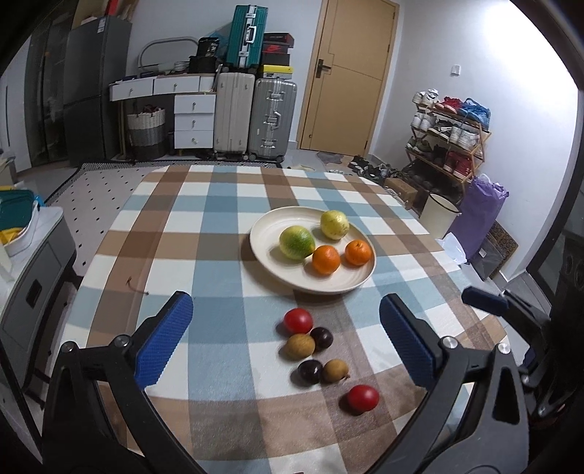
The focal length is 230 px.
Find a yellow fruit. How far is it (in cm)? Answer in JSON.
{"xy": [334, 224], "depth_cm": 36.4}
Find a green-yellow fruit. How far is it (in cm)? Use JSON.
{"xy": [296, 242], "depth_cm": 30.7}
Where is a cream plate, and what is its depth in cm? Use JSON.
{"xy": [269, 226], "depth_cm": 37.8}
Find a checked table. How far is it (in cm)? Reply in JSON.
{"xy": [219, 204], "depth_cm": 43.5}
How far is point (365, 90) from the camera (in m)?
2.135
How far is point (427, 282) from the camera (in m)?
0.339
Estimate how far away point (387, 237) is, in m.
0.436
